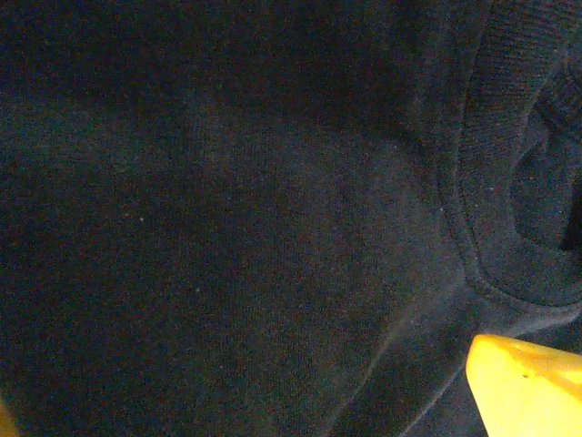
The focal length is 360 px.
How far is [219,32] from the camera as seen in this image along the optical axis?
82 mm

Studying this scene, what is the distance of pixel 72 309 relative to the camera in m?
0.080

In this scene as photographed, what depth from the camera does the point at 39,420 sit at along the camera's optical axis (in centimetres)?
7.0

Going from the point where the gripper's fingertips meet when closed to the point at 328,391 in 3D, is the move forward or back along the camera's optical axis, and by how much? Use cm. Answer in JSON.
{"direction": "forward", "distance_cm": 2.5}

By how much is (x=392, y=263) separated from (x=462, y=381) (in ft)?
0.247

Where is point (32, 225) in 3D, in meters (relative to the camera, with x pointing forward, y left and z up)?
(0.075, 0.054, -0.001)

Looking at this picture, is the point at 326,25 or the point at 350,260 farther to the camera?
the point at 350,260

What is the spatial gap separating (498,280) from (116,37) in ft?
0.512

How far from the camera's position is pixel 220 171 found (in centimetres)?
9.0

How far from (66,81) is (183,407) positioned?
3.29 inches

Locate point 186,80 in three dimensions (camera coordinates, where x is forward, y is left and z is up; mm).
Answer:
(82, 23, 32)

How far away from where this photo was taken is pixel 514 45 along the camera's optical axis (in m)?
0.114

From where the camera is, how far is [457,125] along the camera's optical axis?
120 millimetres

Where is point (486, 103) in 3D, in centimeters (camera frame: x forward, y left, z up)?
(12.0, -6.8, 3.9)

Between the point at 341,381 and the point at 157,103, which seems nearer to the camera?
the point at 157,103

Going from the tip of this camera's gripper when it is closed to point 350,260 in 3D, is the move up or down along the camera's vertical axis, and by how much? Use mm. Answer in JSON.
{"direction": "up", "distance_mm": 22}

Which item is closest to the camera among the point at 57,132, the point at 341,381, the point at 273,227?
the point at 57,132

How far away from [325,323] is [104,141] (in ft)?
0.265

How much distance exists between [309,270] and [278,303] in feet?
0.044

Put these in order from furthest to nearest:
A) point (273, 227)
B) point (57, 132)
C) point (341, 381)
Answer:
1. point (341, 381)
2. point (273, 227)
3. point (57, 132)

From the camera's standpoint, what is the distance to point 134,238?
8.4 cm

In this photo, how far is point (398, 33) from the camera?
4.06 inches

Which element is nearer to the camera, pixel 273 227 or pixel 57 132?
pixel 57 132

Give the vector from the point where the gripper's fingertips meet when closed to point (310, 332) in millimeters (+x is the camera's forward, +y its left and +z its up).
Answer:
(18, -7, 0)

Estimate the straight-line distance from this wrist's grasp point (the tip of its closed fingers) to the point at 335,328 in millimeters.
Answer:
28

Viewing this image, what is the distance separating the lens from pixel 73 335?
0.081m

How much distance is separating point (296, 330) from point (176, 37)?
0.276ft
